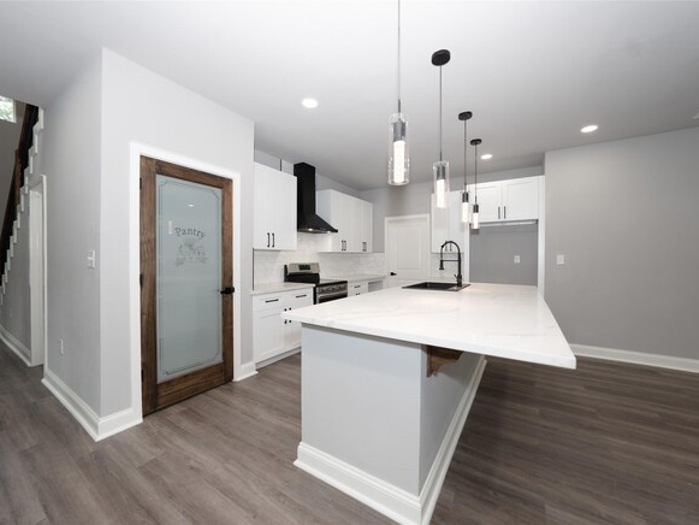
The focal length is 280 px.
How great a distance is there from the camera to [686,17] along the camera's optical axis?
5.34 ft

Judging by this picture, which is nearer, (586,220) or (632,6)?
(632,6)

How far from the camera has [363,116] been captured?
2.87m

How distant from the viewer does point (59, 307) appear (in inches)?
101

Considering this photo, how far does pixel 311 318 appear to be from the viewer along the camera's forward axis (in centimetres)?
145

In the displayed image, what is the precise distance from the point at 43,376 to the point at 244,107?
131 inches

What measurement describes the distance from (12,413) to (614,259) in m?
6.17

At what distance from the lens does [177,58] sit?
6.84ft

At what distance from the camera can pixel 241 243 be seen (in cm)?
292

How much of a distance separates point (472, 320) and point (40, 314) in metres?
4.40

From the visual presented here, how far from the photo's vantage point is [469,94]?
244 cm

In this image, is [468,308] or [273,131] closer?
[468,308]

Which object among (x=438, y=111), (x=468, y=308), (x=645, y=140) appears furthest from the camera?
(x=645, y=140)

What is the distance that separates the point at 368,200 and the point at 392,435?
5006mm

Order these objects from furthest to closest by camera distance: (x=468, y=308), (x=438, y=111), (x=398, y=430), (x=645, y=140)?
(x=645, y=140) → (x=438, y=111) → (x=468, y=308) → (x=398, y=430)

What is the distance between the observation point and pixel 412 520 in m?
1.34

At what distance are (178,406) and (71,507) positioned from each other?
954 millimetres

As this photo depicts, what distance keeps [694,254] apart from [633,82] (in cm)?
223

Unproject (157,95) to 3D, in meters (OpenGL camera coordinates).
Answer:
(-1.50, 1.31, -2.27)

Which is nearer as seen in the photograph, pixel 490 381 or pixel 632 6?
pixel 632 6

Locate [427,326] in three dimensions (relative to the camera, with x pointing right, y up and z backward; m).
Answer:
(0.35, -0.29, -1.26)

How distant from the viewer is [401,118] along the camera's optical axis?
57.3 inches

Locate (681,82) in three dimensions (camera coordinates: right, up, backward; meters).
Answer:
(2.74, 1.48, -2.24)
